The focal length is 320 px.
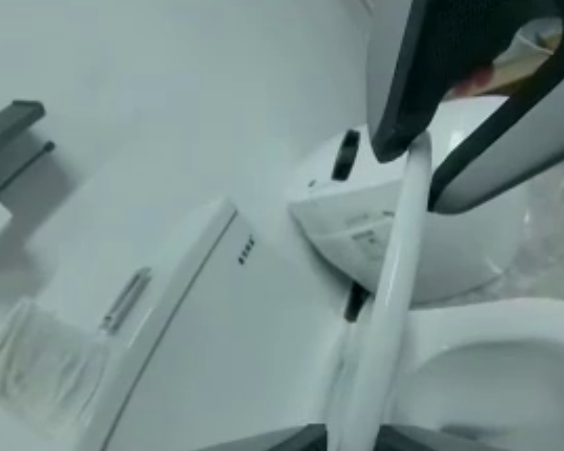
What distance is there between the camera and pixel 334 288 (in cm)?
98.6

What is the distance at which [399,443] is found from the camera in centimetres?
8.0

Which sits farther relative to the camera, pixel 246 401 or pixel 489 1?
pixel 246 401

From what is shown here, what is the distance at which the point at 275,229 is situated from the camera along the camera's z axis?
89.3 centimetres

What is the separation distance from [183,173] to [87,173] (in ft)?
0.697

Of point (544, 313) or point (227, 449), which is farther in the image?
point (544, 313)

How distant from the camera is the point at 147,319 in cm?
30.9

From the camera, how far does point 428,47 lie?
10.3 centimetres

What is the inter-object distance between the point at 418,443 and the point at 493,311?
37.3cm

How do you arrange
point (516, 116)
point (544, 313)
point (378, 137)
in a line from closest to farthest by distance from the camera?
1. point (516, 116)
2. point (378, 137)
3. point (544, 313)

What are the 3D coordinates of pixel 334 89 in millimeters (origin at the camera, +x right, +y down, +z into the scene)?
(230, -647, 1450)

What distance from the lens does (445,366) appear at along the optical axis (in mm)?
365

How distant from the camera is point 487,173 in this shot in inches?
3.56

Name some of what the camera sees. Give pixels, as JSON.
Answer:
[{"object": "toilet lid", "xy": [376, 305]}]

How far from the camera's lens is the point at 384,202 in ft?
2.301

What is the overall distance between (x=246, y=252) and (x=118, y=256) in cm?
29.8

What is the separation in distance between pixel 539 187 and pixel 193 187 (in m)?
1.140

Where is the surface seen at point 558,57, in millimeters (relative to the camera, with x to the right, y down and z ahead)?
(72, -49, 63)
